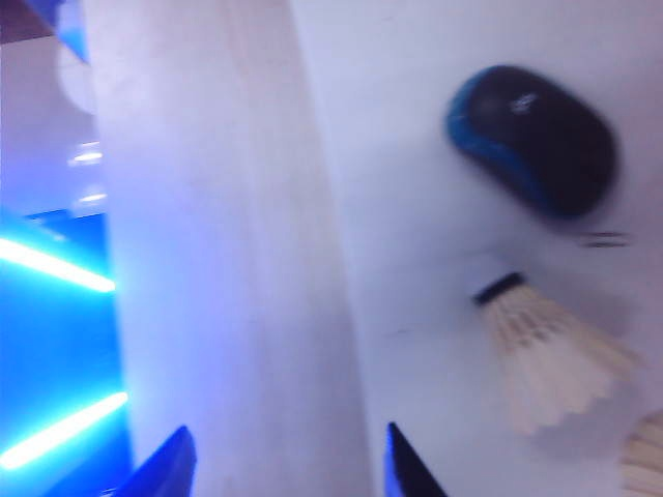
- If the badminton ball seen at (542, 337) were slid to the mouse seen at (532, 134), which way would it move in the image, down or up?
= up
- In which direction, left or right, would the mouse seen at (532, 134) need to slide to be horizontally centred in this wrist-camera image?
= left
